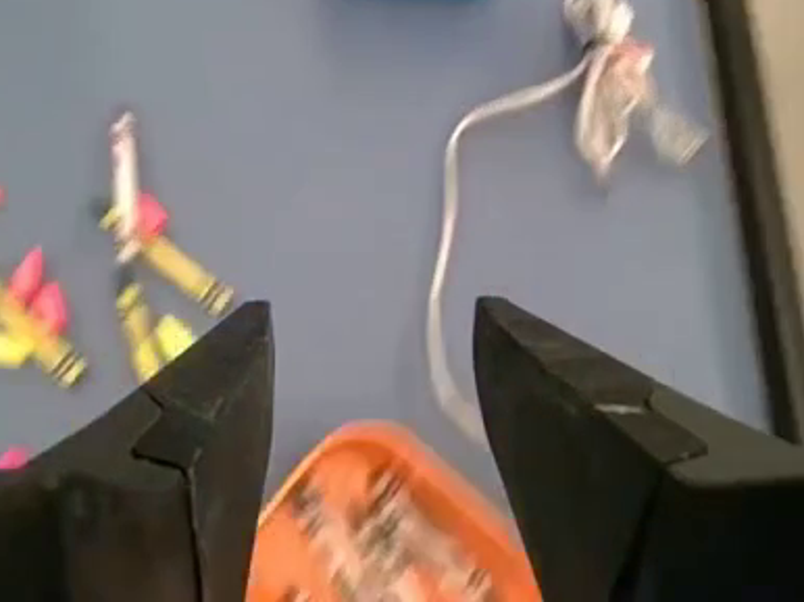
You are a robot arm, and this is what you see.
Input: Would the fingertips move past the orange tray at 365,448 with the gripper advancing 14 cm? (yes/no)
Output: No.
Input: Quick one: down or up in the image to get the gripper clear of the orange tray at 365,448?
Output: Up.
